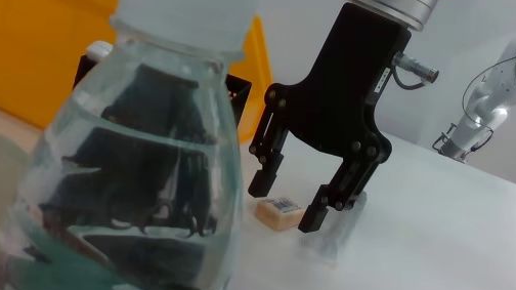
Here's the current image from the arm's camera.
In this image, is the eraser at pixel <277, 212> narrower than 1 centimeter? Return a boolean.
False
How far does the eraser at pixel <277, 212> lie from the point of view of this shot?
17.2 inches.
